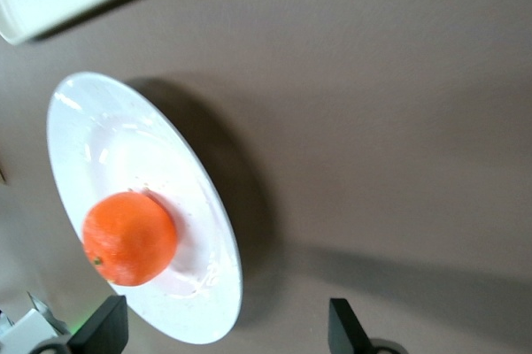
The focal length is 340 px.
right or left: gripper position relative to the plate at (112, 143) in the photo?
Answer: right
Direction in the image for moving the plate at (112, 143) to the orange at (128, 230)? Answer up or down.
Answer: down
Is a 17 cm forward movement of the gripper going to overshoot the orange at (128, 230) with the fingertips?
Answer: yes
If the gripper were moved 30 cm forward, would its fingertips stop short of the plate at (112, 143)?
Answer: no
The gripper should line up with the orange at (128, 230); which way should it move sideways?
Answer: left
